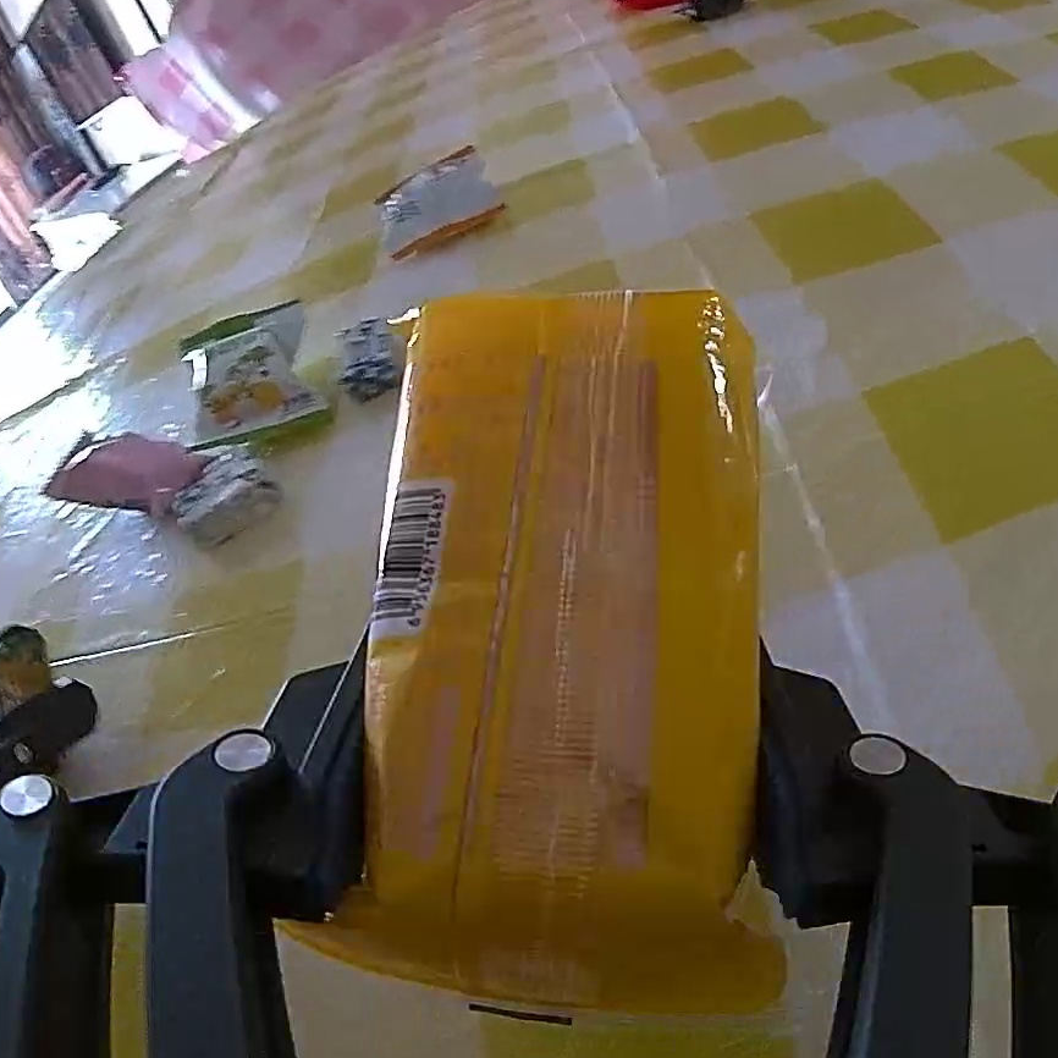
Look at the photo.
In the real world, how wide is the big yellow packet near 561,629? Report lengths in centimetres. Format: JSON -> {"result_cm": 4.5}
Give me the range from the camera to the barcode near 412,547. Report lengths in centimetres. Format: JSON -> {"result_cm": 9.0}
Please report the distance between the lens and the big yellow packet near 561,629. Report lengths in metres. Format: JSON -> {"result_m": 0.083}
